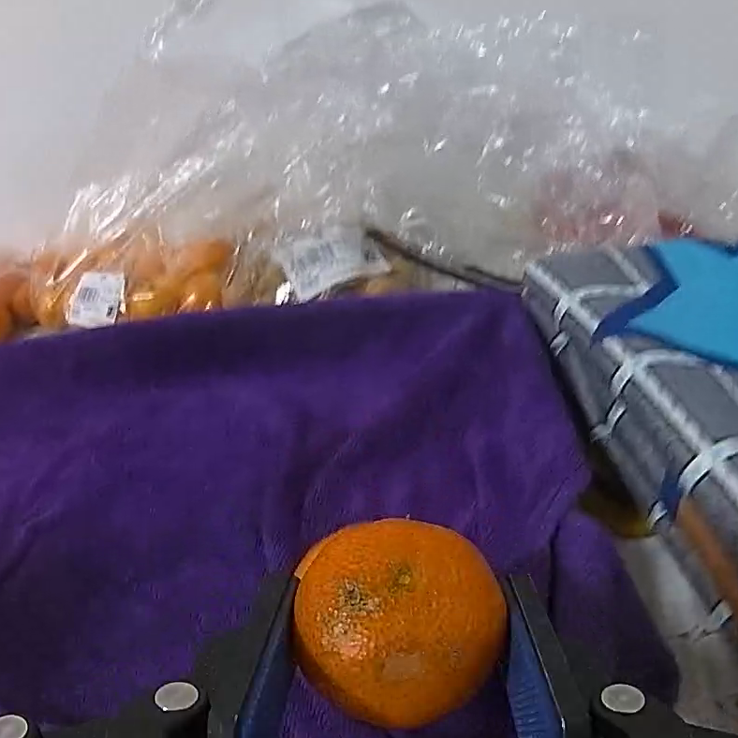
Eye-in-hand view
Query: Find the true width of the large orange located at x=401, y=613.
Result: 0.039 m
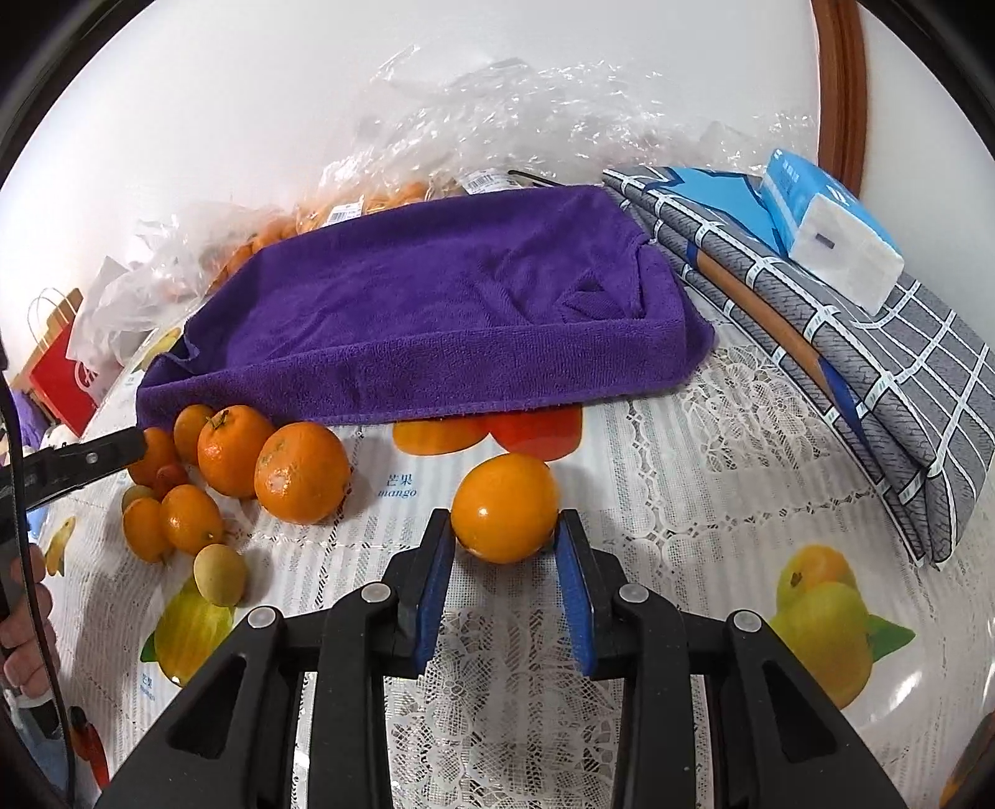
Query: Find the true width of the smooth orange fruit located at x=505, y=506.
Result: 0.031 m
